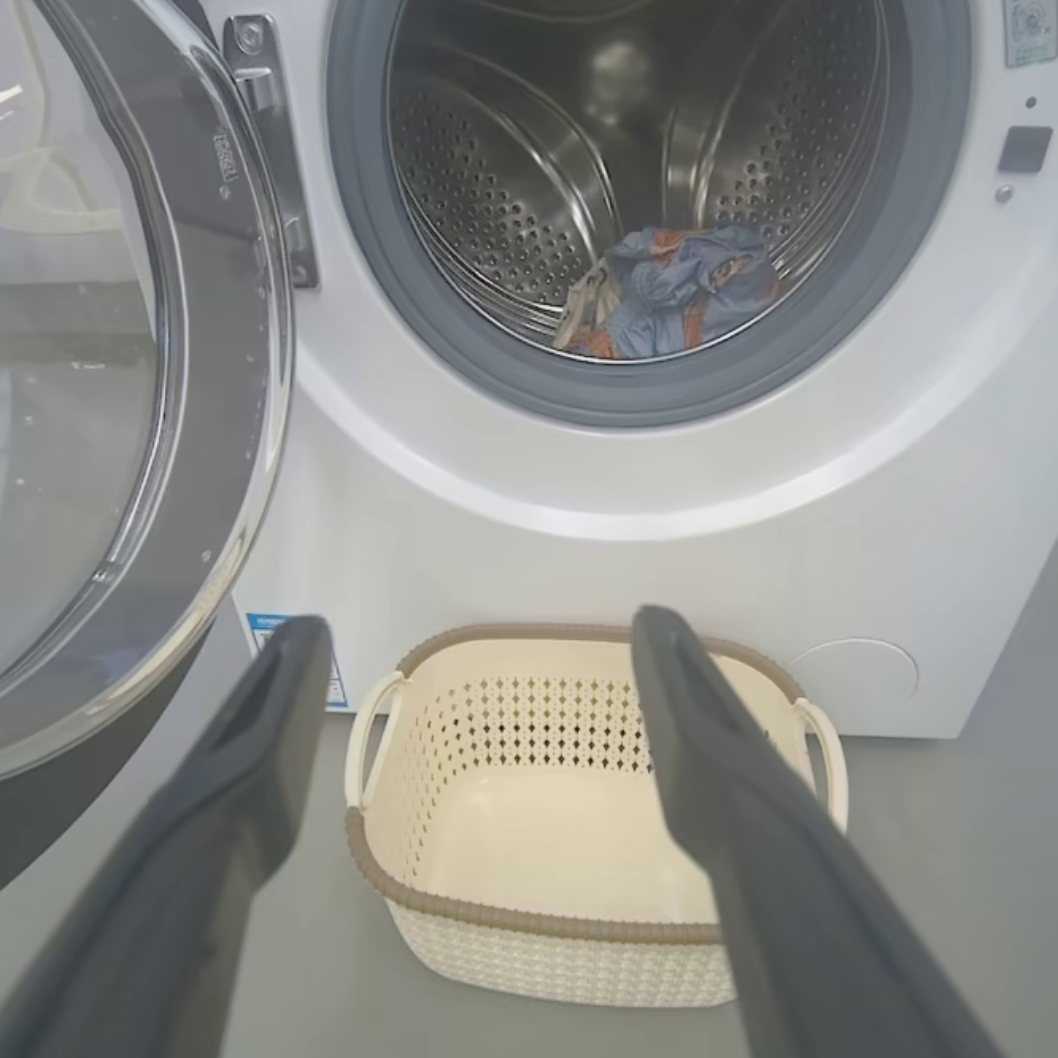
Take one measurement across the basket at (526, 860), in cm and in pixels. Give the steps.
Real size ≈ 23.6 cm
Endpoints: (453, 632), (572, 1000)
Apparent size = √((572 - 453)² + (1000 - 632)²) = 387 px
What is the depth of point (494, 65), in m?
0.654
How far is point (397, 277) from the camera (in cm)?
44.1
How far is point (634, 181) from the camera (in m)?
0.718
